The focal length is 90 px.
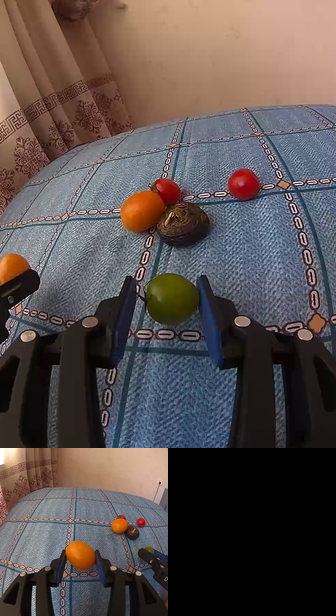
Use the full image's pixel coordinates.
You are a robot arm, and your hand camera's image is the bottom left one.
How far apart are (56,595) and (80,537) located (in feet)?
0.395

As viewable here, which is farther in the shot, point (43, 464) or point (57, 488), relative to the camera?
point (43, 464)

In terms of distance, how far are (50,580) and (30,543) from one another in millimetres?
120

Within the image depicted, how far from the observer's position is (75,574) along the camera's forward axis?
127 millimetres

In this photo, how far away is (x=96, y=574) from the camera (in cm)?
12.9

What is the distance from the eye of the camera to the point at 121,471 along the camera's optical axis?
79.8 centimetres

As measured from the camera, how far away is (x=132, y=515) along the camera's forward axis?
0.848 ft

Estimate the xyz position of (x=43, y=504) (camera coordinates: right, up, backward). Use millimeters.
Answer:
(-134, 94, -254)

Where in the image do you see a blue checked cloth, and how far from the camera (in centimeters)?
(38, 537), 16.6 centimeters

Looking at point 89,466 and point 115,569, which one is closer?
point 115,569

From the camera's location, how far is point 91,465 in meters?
0.782

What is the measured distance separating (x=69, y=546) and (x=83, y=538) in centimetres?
7.3

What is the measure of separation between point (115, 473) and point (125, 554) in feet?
3.500

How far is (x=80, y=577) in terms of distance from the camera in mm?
123

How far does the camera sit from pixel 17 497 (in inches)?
13.51

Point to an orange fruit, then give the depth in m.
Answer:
[80, 555], 0.101 m

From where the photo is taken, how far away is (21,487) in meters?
0.317

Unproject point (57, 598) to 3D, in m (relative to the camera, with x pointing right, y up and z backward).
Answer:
(-0.039, -0.100, -0.095)

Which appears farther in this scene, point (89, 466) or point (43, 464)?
point (89, 466)
